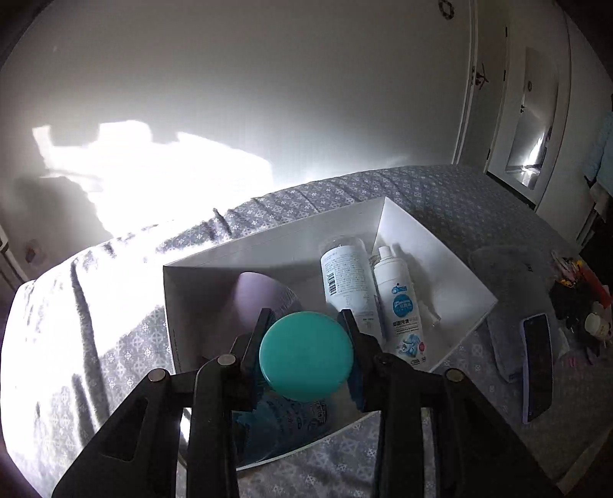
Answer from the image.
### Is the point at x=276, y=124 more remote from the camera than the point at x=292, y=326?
Yes

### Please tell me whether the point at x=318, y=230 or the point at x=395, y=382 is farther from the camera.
The point at x=318, y=230

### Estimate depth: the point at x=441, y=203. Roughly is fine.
0.47 m

